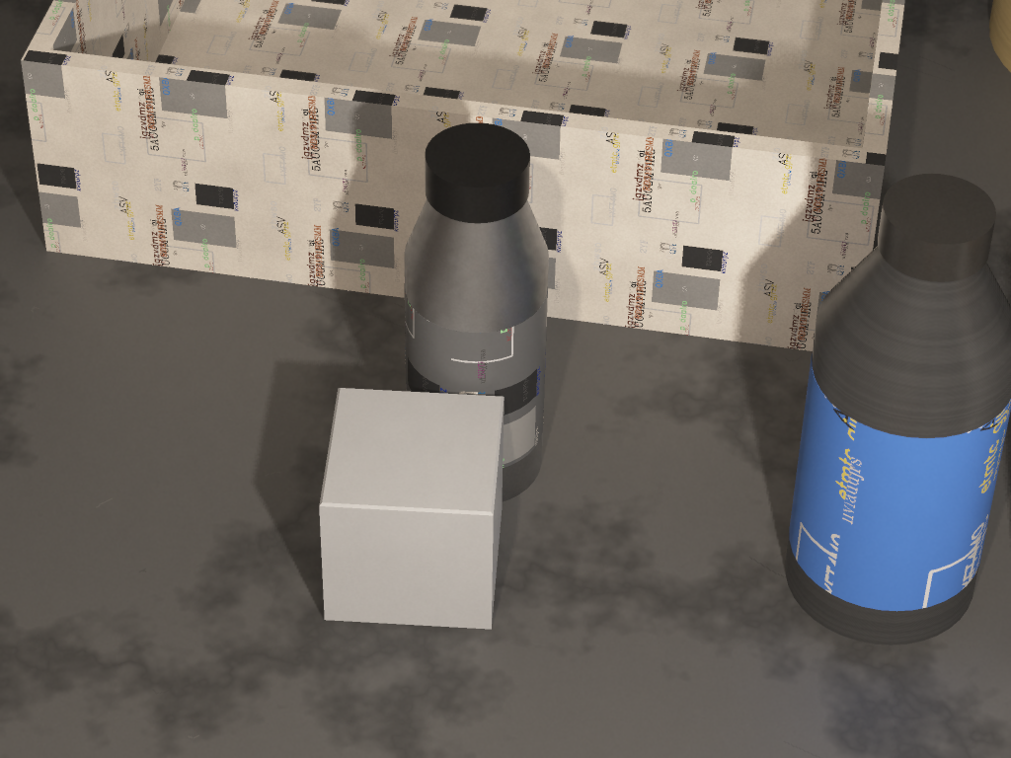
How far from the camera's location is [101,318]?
873 millimetres

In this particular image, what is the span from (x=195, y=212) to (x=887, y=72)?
0.23 m

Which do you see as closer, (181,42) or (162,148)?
(162,148)

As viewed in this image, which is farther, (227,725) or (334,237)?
(334,237)

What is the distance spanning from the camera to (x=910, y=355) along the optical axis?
0.70 meters

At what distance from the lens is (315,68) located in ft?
3.19

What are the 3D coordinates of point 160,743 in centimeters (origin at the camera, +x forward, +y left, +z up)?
(74.0, 9.8, -10.3)

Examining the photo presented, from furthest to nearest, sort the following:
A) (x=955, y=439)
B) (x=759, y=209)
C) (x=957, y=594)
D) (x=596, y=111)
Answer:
(x=596, y=111)
(x=759, y=209)
(x=957, y=594)
(x=955, y=439)

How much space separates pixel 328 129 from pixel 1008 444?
0.787 ft

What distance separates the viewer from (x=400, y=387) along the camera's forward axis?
851 mm

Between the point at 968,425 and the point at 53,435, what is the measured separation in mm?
294

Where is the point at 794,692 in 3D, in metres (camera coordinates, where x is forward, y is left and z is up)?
(0.758, -0.084, -0.091)

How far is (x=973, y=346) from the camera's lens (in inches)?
27.72

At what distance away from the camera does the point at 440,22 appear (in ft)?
3.27

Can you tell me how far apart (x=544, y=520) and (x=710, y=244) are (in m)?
0.11

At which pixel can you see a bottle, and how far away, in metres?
(903, 422), 0.712 metres

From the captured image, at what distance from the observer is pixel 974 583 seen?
78.1 centimetres

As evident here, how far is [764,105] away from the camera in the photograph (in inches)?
37.84
